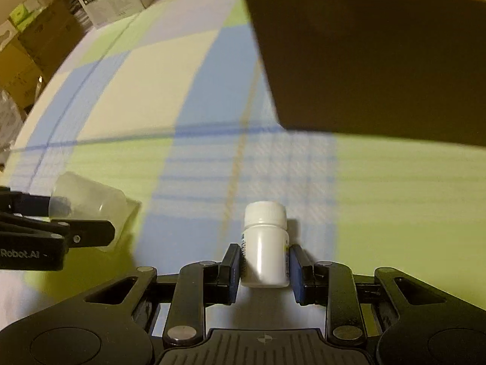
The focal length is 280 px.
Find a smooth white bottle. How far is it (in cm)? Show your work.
Position in the image: (266, 246)
Endpoints: (264, 201), (264, 287)
Apparent size = 287 - 201 = 86 px
Physical size ≈ 4.3 cm
Depth = focal length * physical size / apparent size = 280 * 4.3 / 86 = 14.0 cm
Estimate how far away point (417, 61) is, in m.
0.13
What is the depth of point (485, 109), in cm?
14.1
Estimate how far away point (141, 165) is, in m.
0.24
